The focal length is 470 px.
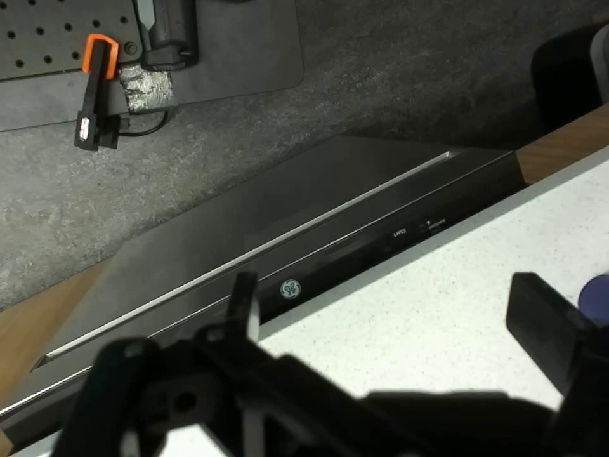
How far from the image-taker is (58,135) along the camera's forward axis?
1.142m

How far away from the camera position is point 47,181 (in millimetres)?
1162

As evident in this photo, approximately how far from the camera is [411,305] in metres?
0.446

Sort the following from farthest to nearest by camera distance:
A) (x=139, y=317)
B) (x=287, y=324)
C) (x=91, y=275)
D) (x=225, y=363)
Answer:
(x=91, y=275) > (x=139, y=317) > (x=287, y=324) > (x=225, y=363)

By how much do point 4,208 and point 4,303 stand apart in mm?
257

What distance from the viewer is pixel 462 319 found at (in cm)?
46.2

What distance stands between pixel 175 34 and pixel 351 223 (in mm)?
264

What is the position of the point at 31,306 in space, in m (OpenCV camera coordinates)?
(-0.588, 0.168, 0.986)

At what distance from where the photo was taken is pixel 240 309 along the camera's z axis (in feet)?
0.423

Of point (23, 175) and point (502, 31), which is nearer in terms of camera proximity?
point (23, 175)

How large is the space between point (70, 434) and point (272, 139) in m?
1.220

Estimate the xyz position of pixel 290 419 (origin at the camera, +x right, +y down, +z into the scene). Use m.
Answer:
(-0.003, 0.034, 0.083)

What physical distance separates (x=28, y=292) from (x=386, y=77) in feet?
3.672

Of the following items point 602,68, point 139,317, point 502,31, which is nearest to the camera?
point 139,317

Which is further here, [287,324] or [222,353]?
[287,324]

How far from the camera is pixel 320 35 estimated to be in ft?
3.981

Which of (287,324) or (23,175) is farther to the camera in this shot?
(23,175)

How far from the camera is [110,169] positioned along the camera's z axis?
3.909ft

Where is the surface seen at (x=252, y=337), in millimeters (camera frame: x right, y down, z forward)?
(-15, 31, 129)

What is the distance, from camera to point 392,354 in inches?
17.90

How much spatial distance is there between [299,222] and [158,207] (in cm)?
74.1

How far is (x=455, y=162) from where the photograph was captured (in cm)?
55.1

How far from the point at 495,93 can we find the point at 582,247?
3.362 feet
